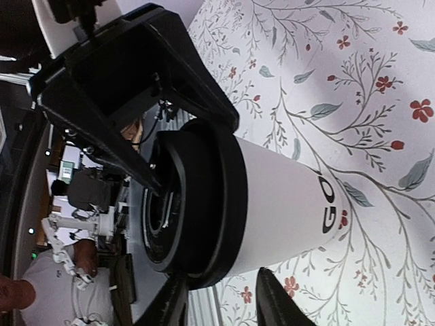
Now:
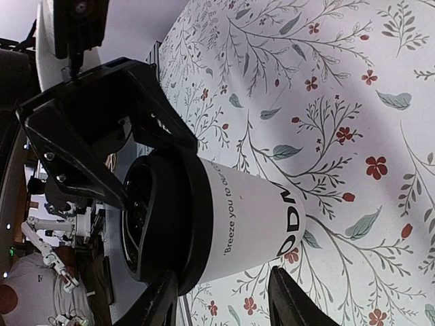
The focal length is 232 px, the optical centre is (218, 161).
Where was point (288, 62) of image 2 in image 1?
[317, 27]
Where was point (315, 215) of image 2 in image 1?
[362, 170]
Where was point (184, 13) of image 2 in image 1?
[205, 5]
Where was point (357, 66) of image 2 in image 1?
[386, 20]
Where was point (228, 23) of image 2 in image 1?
[251, 4]
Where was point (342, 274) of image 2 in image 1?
[399, 232]
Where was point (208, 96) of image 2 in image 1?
[236, 73]
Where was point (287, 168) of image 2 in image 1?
[327, 126]
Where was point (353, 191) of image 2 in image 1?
[402, 138]
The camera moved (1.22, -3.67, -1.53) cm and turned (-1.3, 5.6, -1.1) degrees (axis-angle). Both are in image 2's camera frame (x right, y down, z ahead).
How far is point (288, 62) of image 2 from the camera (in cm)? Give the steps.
In image 1: (317, 27)
Lens distortion: too large to triangulate
Depth ≈ 21.1 cm
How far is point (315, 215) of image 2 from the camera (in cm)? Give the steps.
In image 1: (362, 170)
Lens distortion: too large to triangulate
Depth ≈ 16.5 cm
